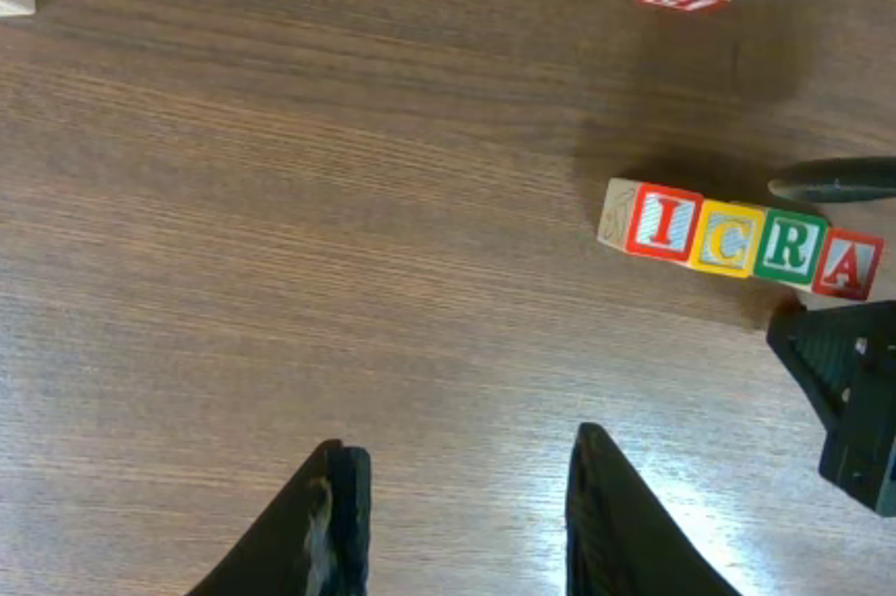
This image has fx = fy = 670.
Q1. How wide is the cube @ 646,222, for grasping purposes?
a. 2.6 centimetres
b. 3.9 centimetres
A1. b

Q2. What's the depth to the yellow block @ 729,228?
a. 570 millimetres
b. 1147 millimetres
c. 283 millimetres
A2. c

